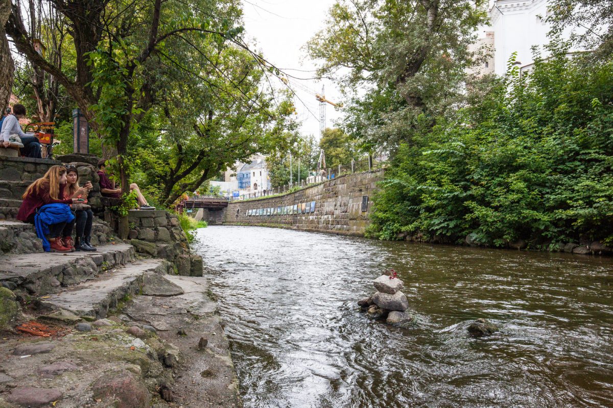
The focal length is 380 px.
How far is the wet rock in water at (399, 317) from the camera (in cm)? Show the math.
Edges: (386, 318), (412, 319)
Real size: about 31.4 cm
Size in pixels = sqrt((412 - 386)^2 + (319 - 318)^2) = 26 px
Depth = focal length * real size / size in pixels = 380 * 31.4 / 26 = 458.9 cm
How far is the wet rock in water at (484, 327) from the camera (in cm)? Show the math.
Edges: (467, 331), (497, 326)
Real size: about 32.5 cm
Size in pixels = sqrt((497 - 467)^2 + (331 - 326)^2) = 30 px
Depth = focal length * real size / size in pixels = 380 * 32.5 / 30 = 411.7 cm
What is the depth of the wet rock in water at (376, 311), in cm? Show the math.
Edges: (367, 309), (386, 317)
Real size: about 26.3 cm
Size in pixels = sqrt((386 - 367)^2 + (317 - 309)^2) = 21 px
Depth = focal length * real size / size in pixels = 380 * 26.3 / 21 = 475.9 cm
